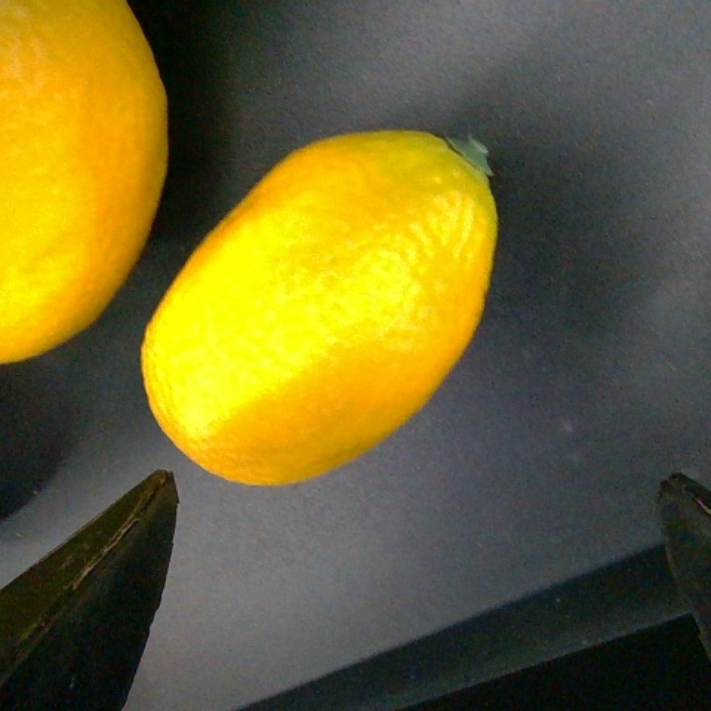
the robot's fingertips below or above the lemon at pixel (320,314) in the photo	below
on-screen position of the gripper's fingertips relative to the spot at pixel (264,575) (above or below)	above
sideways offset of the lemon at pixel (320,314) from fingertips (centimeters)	left: 1.5
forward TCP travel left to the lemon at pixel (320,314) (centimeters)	0.7
